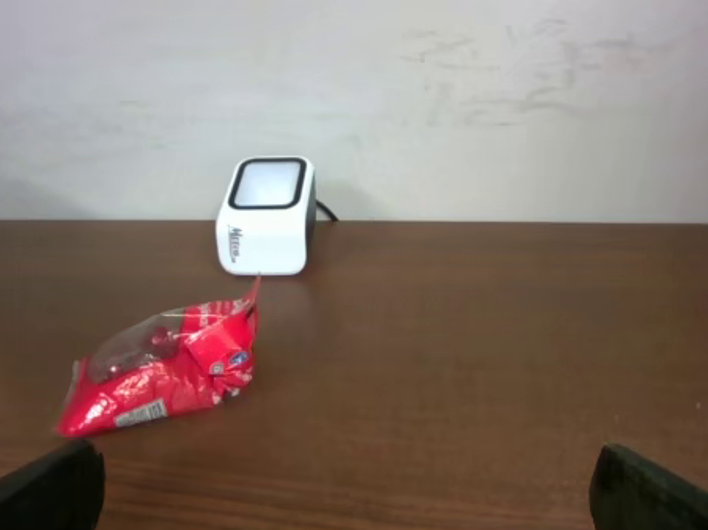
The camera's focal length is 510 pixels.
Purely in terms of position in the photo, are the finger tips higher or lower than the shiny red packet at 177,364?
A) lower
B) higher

A

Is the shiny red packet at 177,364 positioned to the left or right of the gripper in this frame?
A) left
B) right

A

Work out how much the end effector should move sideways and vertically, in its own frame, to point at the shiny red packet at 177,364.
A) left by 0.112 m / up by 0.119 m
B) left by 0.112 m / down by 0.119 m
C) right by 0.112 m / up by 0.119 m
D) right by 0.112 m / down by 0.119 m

B

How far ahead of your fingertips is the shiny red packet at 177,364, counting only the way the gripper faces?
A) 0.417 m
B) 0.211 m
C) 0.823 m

B

